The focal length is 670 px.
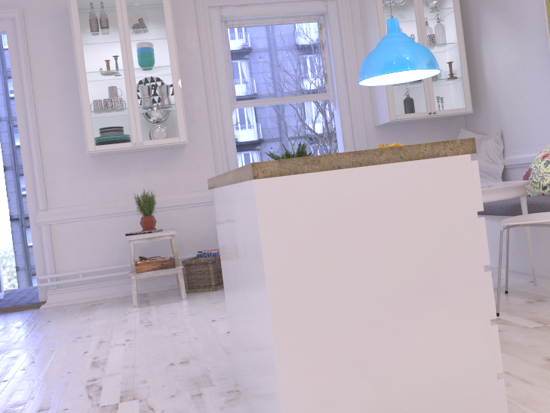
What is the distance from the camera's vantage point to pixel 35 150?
5.71 meters

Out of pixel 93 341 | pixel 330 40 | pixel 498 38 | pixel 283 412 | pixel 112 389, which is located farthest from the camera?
pixel 330 40

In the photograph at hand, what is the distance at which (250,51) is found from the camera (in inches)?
246

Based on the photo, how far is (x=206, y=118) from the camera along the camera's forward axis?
602cm

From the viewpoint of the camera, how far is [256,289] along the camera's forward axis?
6.45 ft

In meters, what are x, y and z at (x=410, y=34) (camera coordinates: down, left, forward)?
(-1.55, -1.22, 5.99)

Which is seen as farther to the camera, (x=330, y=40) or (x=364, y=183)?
(x=330, y=40)

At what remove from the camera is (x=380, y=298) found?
1.85 metres

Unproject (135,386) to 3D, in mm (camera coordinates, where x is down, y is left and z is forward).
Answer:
(768, 597, 2890)

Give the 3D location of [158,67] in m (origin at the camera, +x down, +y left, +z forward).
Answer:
(-1.15, 0.97, 5.54)

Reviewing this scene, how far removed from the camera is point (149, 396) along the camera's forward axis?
2716mm

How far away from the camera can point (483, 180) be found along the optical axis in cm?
598

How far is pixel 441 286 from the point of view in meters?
1.89

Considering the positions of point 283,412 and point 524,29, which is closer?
point 283,412

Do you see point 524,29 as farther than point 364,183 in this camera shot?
Yes

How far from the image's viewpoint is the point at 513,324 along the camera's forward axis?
3.14 m

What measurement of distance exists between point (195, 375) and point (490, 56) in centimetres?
430

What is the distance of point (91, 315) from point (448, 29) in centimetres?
396

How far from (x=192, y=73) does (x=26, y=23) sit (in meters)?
1.47

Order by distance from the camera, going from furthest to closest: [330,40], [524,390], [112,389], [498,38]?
[330,40] > [498,38] > [112,389] > [524,390]

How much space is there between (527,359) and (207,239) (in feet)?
12.5

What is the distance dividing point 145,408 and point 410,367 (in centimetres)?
116

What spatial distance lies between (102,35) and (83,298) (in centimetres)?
222
